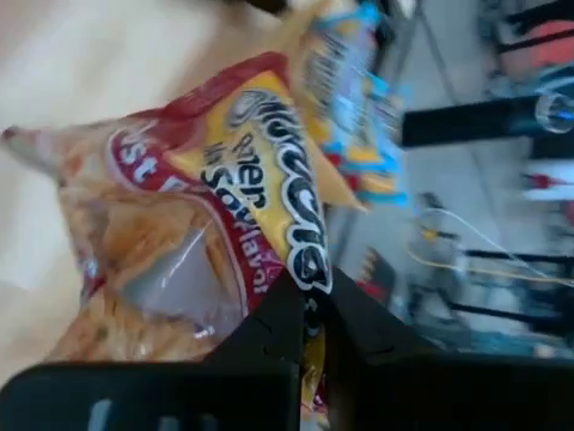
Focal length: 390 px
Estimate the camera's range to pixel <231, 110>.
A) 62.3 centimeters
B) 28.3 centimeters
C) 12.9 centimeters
C) 12.9 centimeters
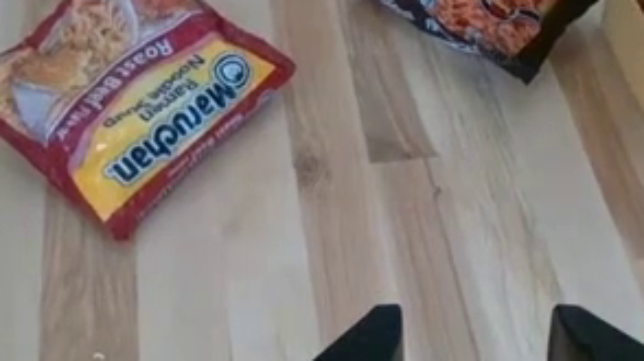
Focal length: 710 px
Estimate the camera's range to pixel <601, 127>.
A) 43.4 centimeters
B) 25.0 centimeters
A) 43.4 centimeters
